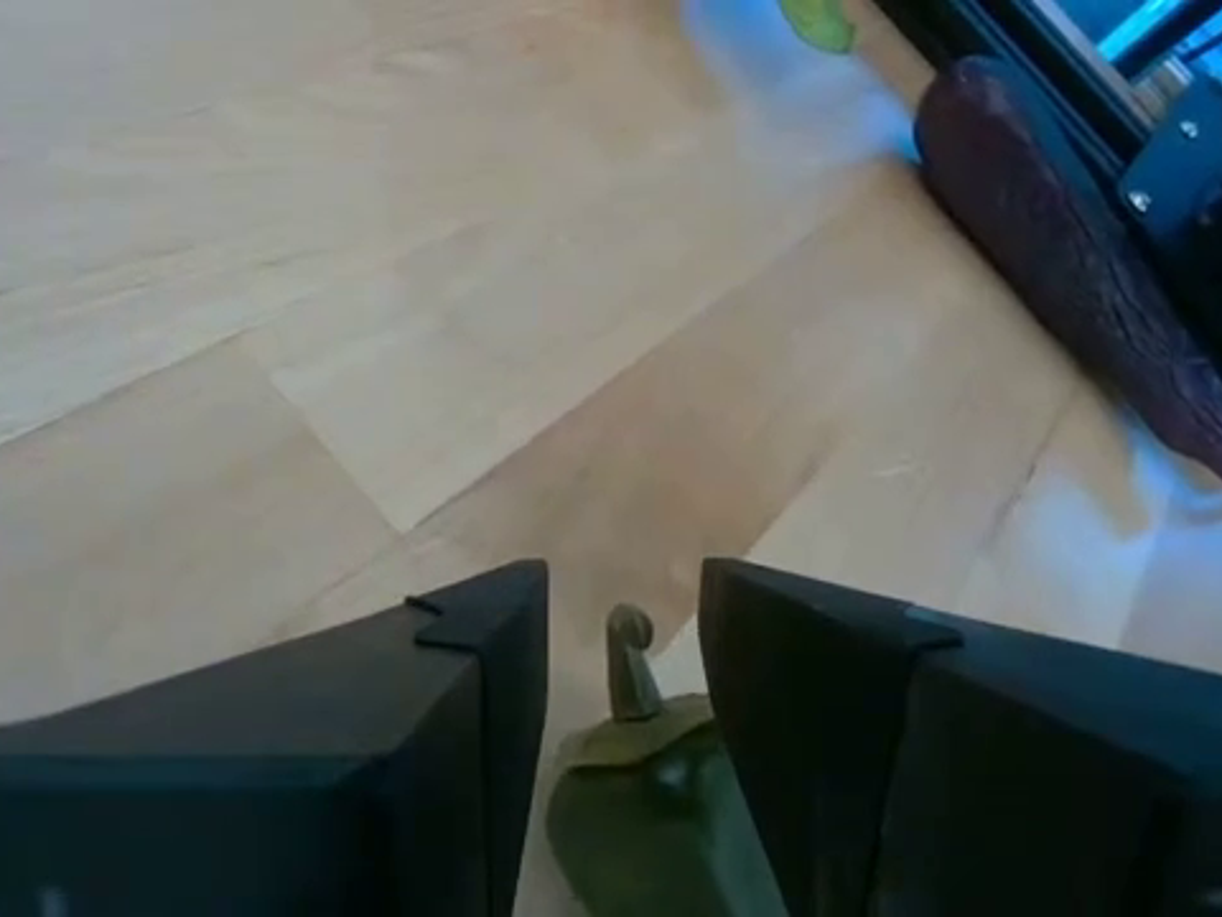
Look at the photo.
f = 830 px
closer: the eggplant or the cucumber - The cucumber
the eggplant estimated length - 152mm
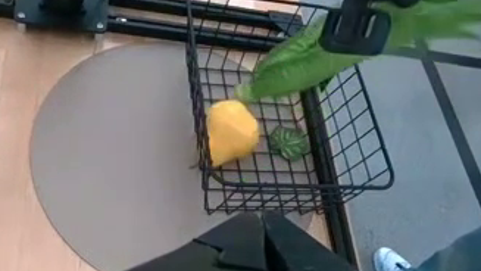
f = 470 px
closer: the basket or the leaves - The leaves
